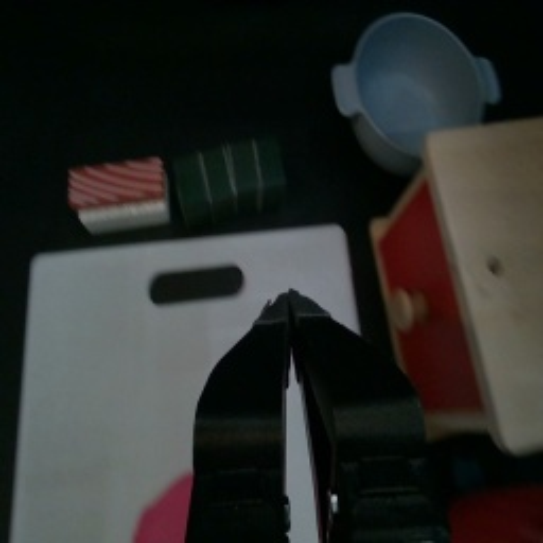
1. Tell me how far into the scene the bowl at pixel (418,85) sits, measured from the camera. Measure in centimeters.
Close to 35.7 cm.
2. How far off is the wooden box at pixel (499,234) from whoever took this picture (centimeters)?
Somewhere near 19.5 cm.
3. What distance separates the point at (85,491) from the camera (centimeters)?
Approximately 25.3 cm.
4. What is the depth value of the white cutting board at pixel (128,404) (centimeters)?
The camera is 26.9 cm from the white cutting board at pixel (128,404).
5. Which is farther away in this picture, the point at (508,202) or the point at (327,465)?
The point at (508,202) is the farther one.
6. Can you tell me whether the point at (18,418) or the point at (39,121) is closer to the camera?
The point at (18,418), I think.
